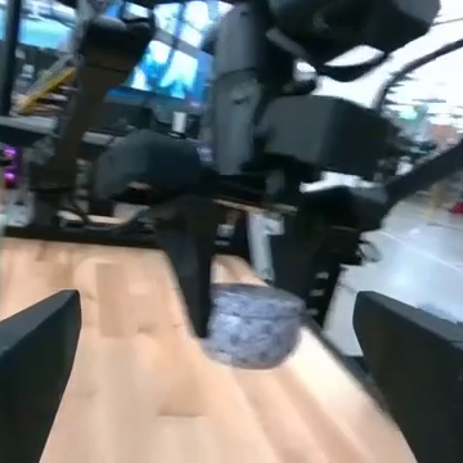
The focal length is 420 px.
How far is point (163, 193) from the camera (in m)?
0.220
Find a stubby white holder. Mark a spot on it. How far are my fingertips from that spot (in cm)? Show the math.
Where the fingertips would meet: at (220, 308), depth ≈ 11.0 cm
Stubby white holder: at (254, 328), depth ≈ 23.0 cm
Ahead = object depth - fingertip depth = 23.0 - 11.0 = 12.0 cm
Right of the fingertips ≈ 2.9 cm
Down from the fingertips ≈ 3.2 cm
Total distance = sqrt(ahead^2 + right^2 + down^2) = sqrt(12.0^2 + 2.9^2 + 3.2^2) = 12.8 cm
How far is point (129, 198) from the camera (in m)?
0.227
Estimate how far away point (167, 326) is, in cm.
49.2
